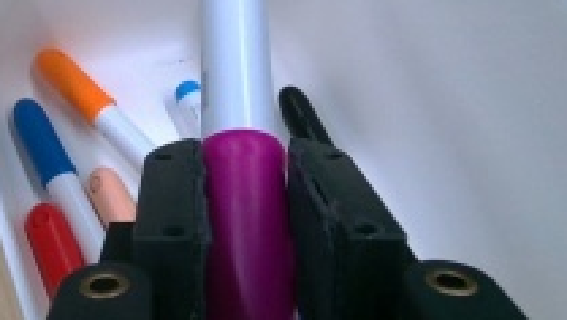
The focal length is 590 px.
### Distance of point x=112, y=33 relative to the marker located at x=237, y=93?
8.3 inches.

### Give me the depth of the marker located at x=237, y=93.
4.3 inches.

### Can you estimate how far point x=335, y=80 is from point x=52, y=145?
5.7 inches.

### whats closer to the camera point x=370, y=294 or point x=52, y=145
Point x=370, y=294.

